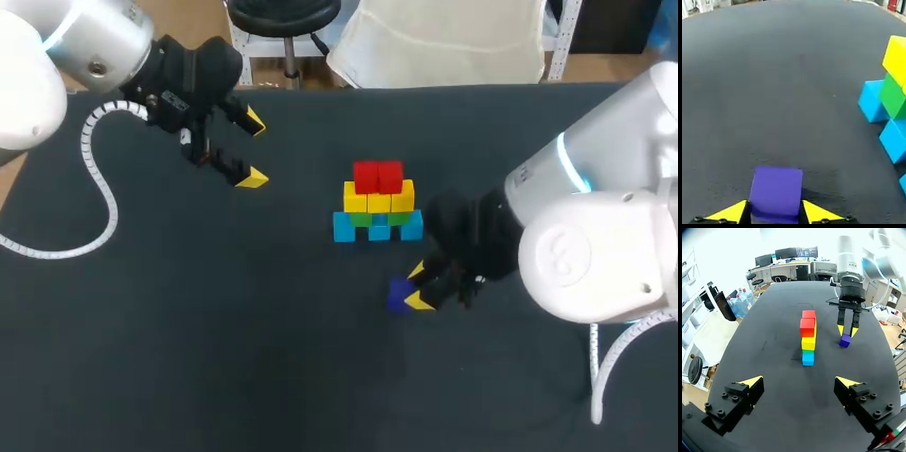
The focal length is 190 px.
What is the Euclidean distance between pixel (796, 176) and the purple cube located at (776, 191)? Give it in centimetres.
1.4 cm
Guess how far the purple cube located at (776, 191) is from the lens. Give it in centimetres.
9.6 cm
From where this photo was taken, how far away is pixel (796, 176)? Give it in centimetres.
10.3 cm
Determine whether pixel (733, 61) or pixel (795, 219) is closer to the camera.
pixel (795, 219)
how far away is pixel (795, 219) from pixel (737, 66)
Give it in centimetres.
20.9 cm
